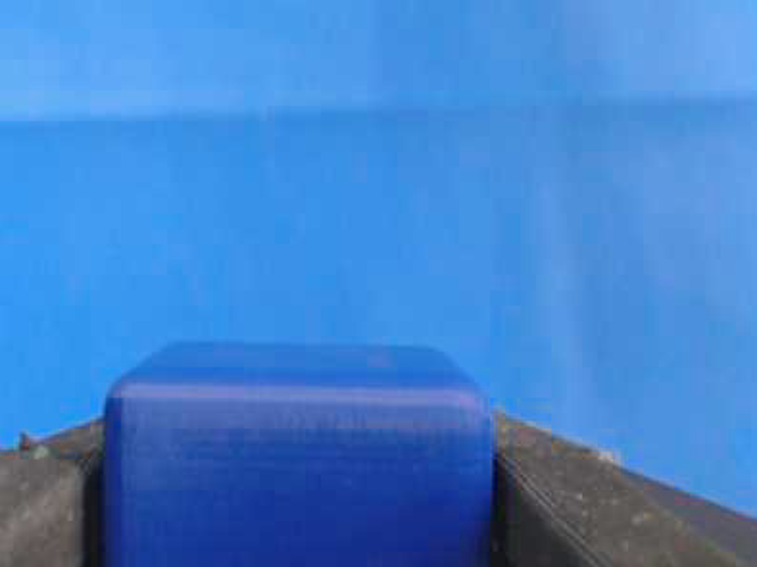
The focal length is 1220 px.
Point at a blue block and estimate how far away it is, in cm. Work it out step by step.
Position in the image: (298, 493)
Opposite edges: (105, 531), (487, 540)
Span in pixels = √((487 − 105)² + (540 − 531)²) = 382 px
Actual span ≈ 4.1 cm
Distance = focal length × actual span ÷ span in pixels = 1220 × 4.1 ÷ 382 = 13.1 cm
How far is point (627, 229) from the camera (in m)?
0.37
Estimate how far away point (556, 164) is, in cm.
37.0
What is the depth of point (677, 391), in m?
0.37
